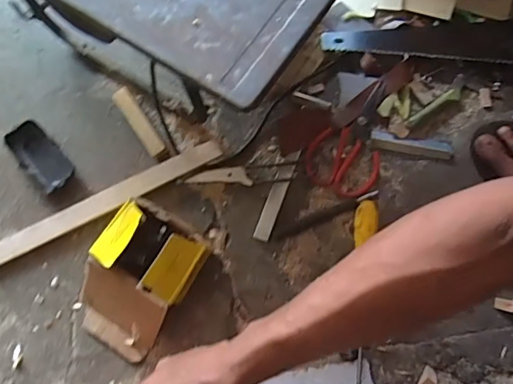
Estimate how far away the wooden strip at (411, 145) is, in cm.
63.7
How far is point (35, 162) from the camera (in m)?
0.615
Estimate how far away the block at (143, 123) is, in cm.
64.1
